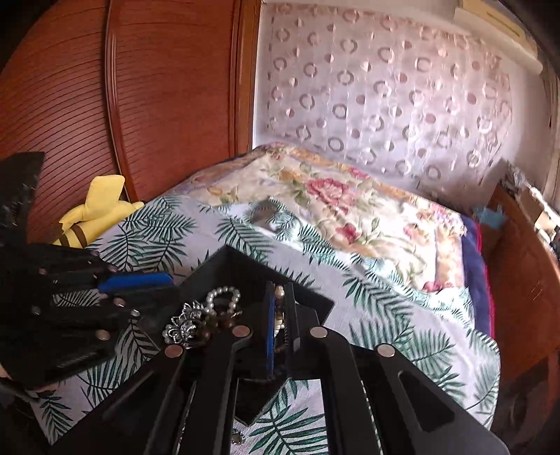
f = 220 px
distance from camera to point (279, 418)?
0.142 meters.

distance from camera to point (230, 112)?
1.080 meters.

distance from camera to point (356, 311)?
0.233 meters.

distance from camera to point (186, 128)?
0.878 meters.

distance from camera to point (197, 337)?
0.176 meters.

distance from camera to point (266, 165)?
1.098 meters.

